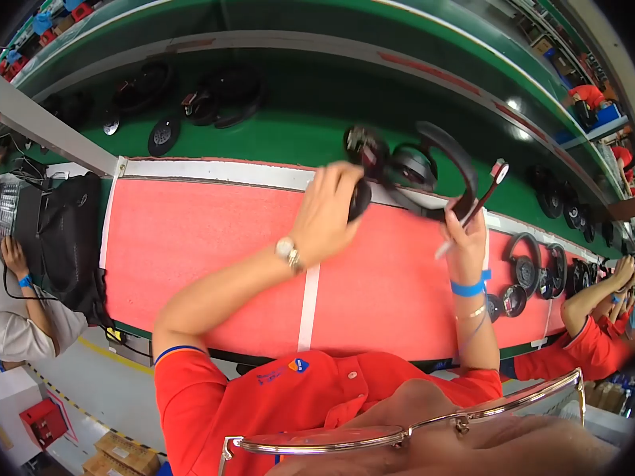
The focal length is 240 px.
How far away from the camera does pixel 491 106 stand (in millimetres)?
463

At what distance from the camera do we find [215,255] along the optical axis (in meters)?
0.355

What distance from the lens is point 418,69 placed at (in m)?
0.439

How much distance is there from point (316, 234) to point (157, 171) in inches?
12.69

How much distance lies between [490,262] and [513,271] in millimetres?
87

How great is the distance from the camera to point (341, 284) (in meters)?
0.377

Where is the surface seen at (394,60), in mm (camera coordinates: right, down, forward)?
(184, -420, 440)

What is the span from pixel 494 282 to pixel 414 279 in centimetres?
21.0

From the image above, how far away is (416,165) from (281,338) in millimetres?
314

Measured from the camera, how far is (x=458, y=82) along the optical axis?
447 millimetres

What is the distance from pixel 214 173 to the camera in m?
0.377

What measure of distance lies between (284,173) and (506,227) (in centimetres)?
49.8

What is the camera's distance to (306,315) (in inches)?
14.35

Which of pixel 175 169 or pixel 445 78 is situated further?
pixel 445 78

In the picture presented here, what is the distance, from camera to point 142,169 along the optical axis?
36.3 centimetres

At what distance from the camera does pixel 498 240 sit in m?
0.427

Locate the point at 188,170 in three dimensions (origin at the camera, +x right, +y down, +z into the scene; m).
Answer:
(-0.224, -0.120, 0.373)

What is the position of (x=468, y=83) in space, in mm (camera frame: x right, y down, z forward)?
(405, -413, 457)

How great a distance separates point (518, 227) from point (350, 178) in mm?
477
